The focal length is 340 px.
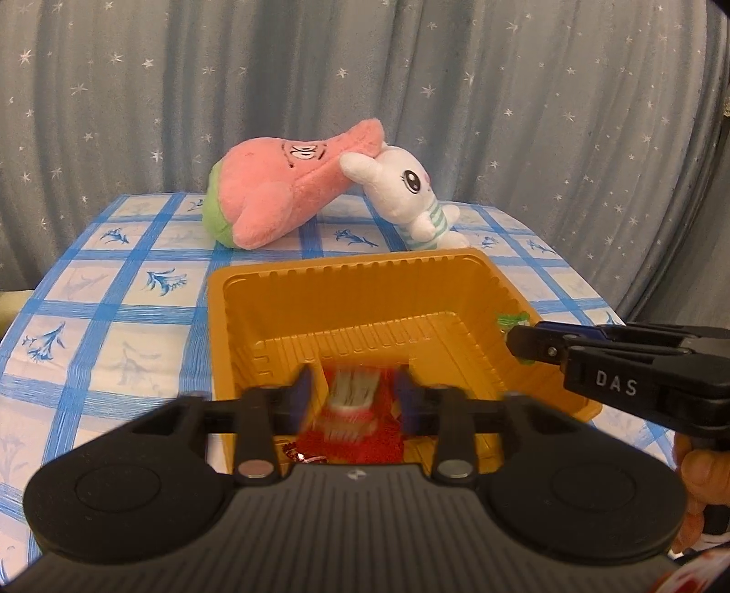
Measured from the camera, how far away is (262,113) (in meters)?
0.578

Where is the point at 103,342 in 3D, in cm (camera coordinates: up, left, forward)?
(-5.1, 24.2, 25.7)

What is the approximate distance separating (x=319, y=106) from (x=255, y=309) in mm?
403

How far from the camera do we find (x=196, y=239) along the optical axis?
419 mm

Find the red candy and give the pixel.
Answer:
(354,406)

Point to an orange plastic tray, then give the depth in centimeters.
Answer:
[356,292], 30.8 centimeters

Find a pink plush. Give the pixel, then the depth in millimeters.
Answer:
(283, 196), 355 millimeters

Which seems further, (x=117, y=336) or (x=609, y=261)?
(x=609, y=261)

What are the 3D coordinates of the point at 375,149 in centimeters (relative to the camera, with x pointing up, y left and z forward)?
(16.7, -2.3, 38.5)

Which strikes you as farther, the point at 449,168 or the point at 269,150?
the point at 449,168

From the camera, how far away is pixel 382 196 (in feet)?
1.227

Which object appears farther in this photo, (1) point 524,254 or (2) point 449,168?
(2) point 449,168

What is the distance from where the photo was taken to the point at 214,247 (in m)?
0.411

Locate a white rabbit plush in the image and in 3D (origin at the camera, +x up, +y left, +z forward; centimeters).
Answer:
(411, 201), at (10.0, -6.3, 37.9)

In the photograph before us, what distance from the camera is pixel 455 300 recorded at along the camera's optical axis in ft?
1.166

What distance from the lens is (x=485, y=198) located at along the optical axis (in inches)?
29.21

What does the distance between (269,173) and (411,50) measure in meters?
0.371

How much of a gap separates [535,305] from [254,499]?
44.1cm

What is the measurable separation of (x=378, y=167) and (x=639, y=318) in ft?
4.568

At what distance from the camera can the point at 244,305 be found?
271mm

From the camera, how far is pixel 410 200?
14.88 inches
